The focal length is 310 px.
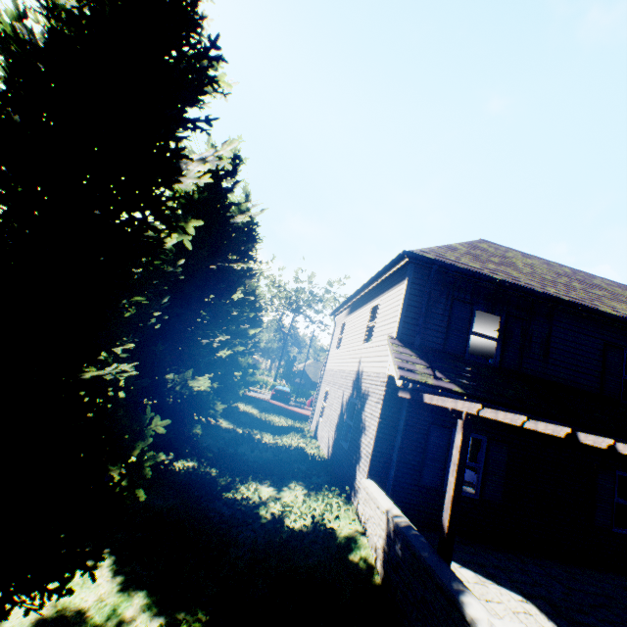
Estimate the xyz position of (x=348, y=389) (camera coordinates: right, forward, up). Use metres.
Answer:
(1.32, 11.91, -2.89)

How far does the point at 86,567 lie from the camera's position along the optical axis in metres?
4.01

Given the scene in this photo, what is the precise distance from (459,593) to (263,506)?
516 cm

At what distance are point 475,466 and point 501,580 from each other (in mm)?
2518

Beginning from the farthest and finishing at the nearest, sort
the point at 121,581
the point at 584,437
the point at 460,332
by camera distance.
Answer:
the point at 460,332
the point at 584,437
the point at 121,581

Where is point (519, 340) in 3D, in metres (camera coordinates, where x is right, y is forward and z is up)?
(5.98, 9.09, -0.78)

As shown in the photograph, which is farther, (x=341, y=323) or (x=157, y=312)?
(x=341, y=323)

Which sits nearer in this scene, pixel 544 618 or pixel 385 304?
pixel 544 618

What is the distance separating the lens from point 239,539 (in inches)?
265

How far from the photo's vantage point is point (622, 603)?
6660mm

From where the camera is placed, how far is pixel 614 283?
15.6m

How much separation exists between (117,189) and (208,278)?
5283mm

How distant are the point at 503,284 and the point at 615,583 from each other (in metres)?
7.76

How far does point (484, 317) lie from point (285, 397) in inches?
850

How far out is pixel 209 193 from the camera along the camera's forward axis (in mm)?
10383

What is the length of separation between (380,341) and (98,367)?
834cm

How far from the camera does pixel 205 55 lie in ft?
16.1

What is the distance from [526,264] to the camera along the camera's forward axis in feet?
42.2

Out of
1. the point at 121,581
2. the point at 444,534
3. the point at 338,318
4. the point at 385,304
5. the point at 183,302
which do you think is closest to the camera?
the point at 444,534

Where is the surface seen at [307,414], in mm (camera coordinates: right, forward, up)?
(-453, 22281, -7207)

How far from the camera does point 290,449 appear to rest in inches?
496

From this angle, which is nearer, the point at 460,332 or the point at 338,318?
the point at 460,332

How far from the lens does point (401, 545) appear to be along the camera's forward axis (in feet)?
18.0
